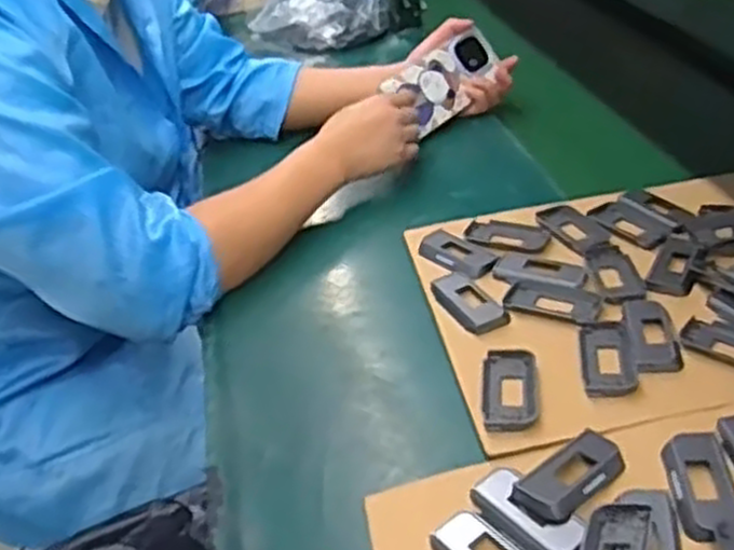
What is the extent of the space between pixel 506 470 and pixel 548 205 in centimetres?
32.5

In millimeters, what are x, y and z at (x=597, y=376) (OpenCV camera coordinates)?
(159, 71, 570)

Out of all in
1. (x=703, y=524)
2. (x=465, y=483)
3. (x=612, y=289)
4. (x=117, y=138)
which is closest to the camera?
(x=703, y=524)

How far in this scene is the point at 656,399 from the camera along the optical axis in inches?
21.38

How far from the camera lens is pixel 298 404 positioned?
62.3 centimetres

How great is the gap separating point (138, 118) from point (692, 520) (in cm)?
66.1

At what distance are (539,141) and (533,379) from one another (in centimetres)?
40.4

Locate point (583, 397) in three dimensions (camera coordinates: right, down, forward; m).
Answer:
(0.146, 0.082, 0.555)

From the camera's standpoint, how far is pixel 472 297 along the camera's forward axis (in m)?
0.665

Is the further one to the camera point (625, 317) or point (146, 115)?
point (146, 115)

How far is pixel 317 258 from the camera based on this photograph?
77.1 centimetres

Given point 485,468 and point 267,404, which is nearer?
point 485,468

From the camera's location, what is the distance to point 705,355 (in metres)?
0.574

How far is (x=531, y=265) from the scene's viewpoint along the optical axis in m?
0.691

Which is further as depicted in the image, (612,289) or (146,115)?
(146,115)

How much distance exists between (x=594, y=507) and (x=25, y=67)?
0.527 m

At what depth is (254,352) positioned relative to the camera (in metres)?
0.677

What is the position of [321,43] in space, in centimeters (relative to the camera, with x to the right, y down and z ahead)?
(-6.7, -34.1, 123.0)

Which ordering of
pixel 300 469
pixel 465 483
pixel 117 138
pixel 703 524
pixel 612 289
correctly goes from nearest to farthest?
pixel 703 524, pixel 465 483, pixel 300 469, pixel 612 289, pixel 117 138

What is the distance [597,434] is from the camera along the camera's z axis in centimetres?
52.9

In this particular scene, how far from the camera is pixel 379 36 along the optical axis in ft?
4.120

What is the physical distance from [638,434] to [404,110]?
44.2cm

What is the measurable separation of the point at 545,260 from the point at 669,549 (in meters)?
0.298
